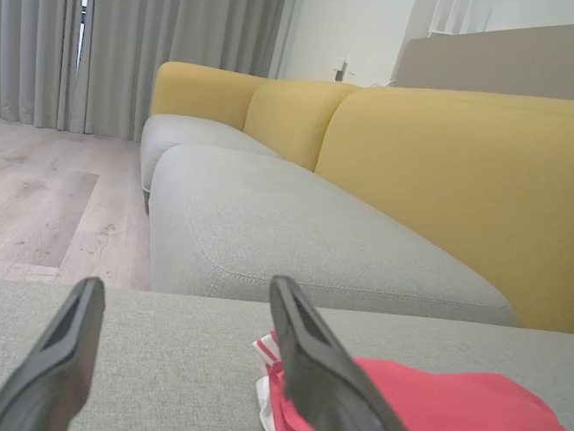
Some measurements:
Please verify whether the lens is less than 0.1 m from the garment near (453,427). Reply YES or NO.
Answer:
NO
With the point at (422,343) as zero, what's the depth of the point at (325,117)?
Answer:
Approx. 1.32 m
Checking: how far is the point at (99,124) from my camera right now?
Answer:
Approx. 3.31 m
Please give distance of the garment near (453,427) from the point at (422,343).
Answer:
Approx. 0.21 m
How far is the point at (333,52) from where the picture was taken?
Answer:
Approx. 2.53 m
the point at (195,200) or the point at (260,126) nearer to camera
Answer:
The point at (195,200)
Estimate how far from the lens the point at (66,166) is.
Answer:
Approx. 2.15 m
